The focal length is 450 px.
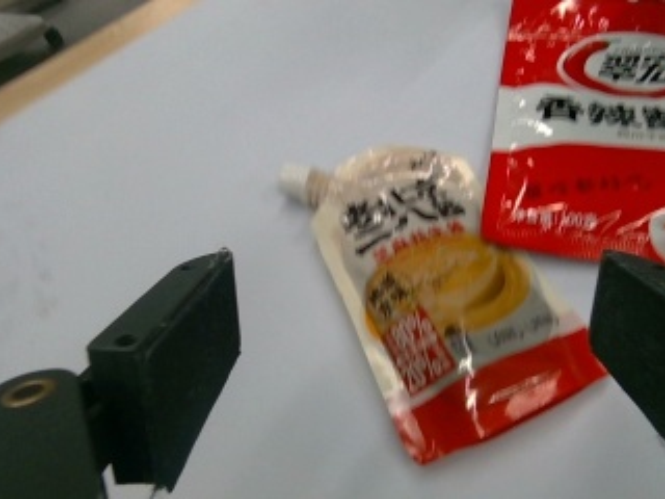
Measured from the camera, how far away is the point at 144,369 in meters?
0.07

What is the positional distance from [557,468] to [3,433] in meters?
0.17

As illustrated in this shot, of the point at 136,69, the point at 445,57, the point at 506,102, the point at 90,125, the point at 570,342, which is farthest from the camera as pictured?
the point at 136,69

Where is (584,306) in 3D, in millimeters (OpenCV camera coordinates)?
(112, 25, 192)

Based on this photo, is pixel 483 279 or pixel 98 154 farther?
pixel 98 154

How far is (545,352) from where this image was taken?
169 millimetres

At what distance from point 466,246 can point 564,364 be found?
65 millimetres

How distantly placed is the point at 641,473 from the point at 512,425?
0.164ft

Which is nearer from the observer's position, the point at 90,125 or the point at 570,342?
the point at 570,342

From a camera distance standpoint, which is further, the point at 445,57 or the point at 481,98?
the point at 445,57

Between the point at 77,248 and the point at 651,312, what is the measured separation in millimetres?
279

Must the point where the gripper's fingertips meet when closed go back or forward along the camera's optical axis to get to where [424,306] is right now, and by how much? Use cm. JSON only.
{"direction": "forward", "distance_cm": 7.4}

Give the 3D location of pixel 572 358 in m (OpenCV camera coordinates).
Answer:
(0.093, 0.042, 0.168)

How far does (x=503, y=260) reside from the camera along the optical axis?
201 millimetres

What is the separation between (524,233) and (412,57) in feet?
0.55

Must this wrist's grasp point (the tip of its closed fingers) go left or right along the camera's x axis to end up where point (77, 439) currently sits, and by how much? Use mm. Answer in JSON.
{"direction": "left", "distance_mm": 48}

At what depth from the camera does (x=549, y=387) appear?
0.528ft

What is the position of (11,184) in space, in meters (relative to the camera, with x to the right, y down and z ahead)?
(-0.209, -0.043, 0.310)

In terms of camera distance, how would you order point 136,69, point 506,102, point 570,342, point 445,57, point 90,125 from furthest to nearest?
point 136,69 > point 90,125 > point 445,57 > point 506,102 > point 570,342

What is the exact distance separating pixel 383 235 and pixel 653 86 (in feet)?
0.63

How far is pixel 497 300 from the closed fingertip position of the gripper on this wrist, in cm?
9.0

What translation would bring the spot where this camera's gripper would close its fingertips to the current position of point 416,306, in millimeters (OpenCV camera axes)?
(17, 17, 76)

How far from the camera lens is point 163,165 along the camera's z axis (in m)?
0.29

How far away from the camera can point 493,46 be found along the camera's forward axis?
11.77 inches

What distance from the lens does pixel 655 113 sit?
0.771 ft

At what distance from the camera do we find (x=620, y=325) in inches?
3.31

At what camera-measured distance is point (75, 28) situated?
5.442ft
